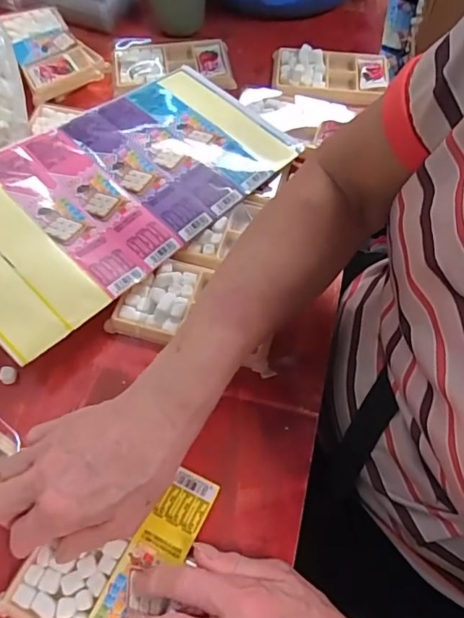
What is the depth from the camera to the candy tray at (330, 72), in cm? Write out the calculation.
Edge pixels: (272, 69), (388, 83)
Real span across the line of sight ≈ 13.6 cm
Span in pixels = √((388 − 272)² + (83 − 69)²) = 117 px
Focal length ≈ 490 px
Depth = focal length × real span / span in pixels = 490 × 13.6 / 117 = 57.0 cm
